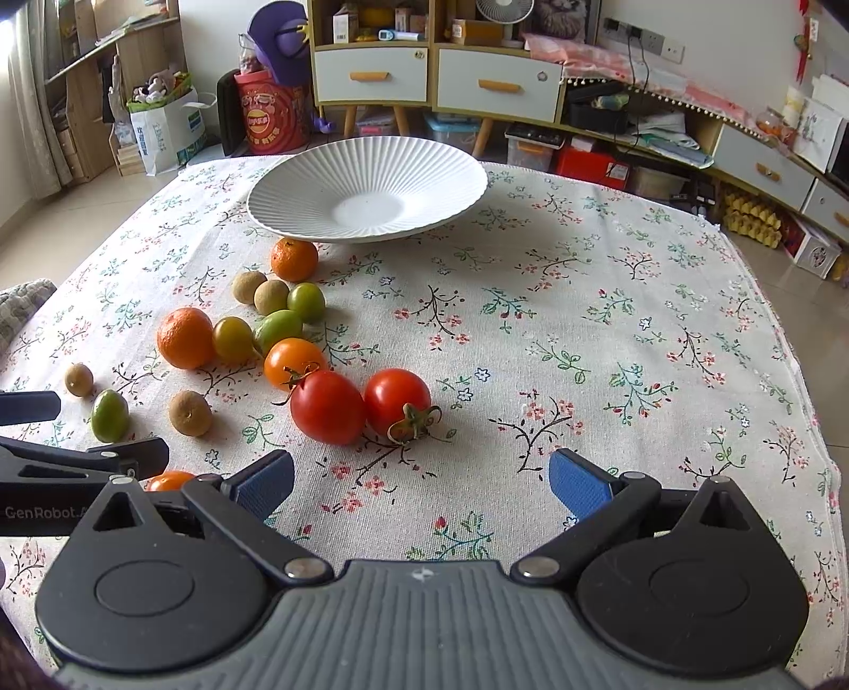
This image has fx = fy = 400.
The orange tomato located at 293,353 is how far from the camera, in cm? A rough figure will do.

about 21cm

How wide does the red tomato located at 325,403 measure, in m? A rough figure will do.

about 0.04m

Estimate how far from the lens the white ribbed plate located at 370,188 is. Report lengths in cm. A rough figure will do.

about 37cm

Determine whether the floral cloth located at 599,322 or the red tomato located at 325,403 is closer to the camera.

the red tomato

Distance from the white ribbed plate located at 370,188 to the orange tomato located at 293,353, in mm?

about 229mm

